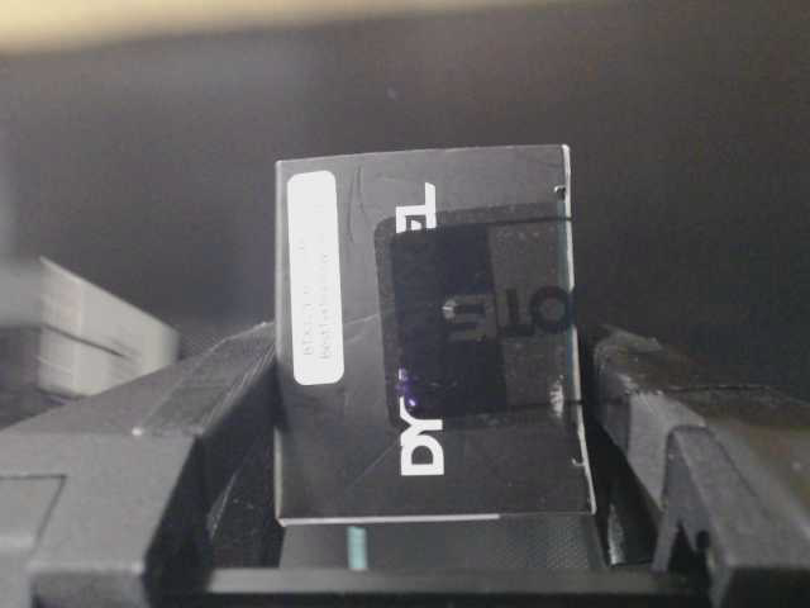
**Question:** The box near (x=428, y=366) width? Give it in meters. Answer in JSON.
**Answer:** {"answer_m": 0.046}

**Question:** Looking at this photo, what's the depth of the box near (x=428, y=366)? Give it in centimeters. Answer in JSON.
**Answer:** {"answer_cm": 12.7}

